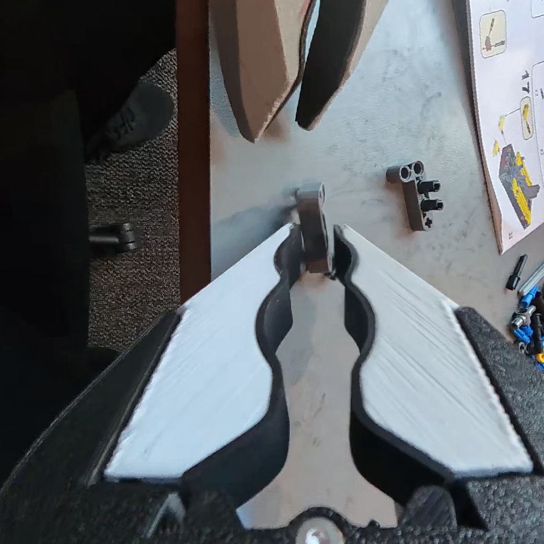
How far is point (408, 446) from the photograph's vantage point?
6.5 centimetres

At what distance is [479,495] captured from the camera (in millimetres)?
57

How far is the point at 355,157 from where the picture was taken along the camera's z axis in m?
0.17

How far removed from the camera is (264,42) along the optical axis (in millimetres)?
102

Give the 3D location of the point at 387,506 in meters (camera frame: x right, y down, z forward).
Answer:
(0.056, 0.110, 0.191)

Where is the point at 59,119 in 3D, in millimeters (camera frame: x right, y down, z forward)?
(-111, -82, 246)

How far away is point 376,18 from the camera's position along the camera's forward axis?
4.72 inches

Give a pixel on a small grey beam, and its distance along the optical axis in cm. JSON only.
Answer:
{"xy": [313, 227], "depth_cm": 14.6}

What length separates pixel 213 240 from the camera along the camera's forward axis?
14.2cm

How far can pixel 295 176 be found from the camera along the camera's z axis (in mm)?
154

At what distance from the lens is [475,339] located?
0.273 ft
